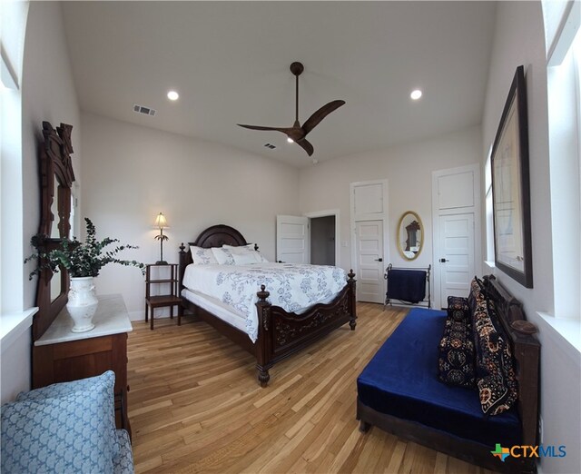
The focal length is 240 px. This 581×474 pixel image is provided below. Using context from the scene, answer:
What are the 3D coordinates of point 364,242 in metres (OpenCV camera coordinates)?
(1.63, 0.13, 5.23)

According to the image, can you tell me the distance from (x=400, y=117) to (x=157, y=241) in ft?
15.0

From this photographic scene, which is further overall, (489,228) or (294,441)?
(489,228)

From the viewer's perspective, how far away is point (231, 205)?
16.5ft

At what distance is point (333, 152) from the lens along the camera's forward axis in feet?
17.5

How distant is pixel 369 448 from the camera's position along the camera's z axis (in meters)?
1.45

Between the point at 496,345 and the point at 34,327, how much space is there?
245cm

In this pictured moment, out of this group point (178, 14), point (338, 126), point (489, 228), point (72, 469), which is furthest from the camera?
point (338, 126)

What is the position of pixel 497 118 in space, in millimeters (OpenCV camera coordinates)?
(2033, -1166, 2336)

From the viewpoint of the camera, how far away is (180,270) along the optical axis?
418 centimetres

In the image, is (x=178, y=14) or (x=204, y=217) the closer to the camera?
(x=178, y=14)

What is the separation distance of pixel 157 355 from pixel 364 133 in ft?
15.4

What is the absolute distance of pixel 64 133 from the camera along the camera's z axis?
1.79 metres

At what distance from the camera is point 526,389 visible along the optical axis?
1.12 meters

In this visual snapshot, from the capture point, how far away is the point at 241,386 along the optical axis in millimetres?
2113

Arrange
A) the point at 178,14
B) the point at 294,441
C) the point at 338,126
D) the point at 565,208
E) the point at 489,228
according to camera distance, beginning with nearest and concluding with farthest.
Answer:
1. the point at 565,208
2. the point at 294,441
3. the point at 178,14
4. the point at 489,228
5. the point at 338,126

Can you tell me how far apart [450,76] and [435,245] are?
2.72m

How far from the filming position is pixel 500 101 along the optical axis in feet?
7.03

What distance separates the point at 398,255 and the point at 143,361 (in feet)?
14.8

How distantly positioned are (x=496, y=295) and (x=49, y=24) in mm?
4009

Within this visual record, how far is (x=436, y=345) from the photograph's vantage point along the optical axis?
74.4 inches

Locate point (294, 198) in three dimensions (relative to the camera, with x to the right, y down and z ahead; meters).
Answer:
(0.11, -1.03, 6.36)

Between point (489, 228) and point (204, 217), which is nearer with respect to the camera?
point (489, 228)
